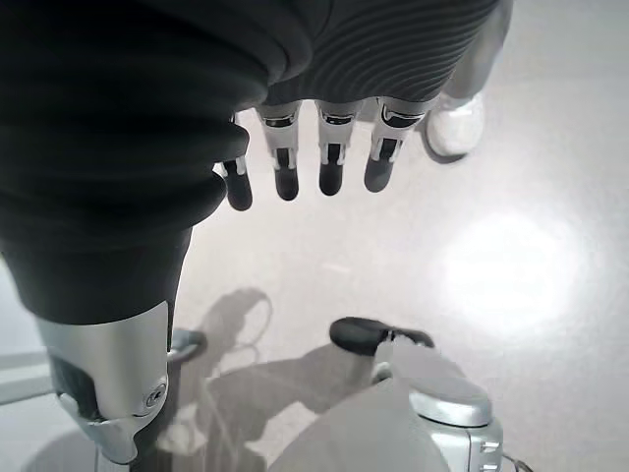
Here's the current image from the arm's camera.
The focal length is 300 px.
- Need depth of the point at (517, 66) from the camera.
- ~54.9 centimetres.
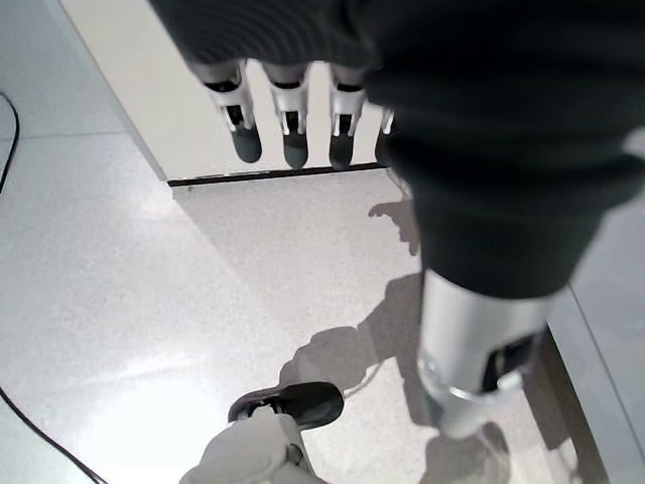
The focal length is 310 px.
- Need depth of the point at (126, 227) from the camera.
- ~59.0 centimetres.
